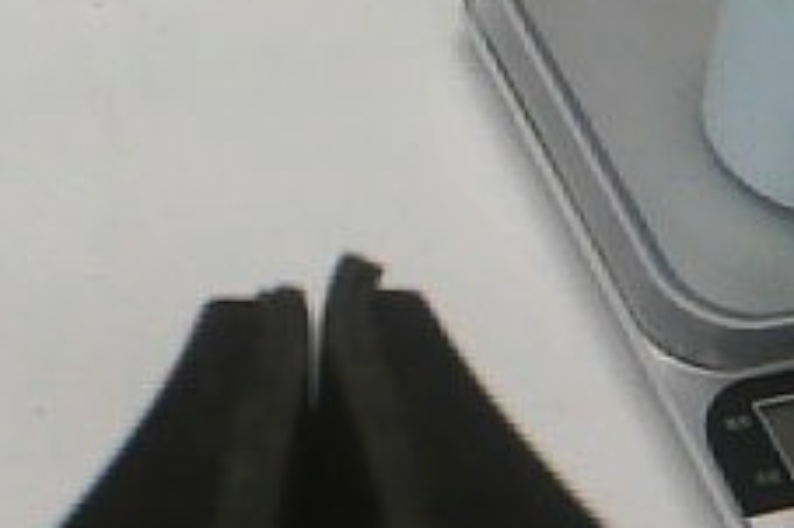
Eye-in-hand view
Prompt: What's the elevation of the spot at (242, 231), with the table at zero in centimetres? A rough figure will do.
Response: 0 cm

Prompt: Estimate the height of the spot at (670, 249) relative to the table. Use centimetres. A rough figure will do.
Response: 4 cm

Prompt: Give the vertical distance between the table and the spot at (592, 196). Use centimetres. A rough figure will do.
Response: 3 cm

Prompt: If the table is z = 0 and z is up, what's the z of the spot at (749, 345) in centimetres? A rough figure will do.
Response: 3 cm

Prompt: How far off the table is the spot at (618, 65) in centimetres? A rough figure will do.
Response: 4 cm

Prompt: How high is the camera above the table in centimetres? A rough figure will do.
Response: 33 cm

